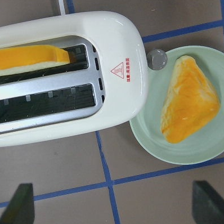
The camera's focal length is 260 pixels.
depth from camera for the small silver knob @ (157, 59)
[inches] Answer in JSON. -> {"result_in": 11.7}
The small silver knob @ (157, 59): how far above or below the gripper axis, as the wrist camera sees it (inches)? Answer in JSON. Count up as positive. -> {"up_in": 3.1}
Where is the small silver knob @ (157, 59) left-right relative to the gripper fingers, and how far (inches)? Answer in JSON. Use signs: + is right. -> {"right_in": 2.4}
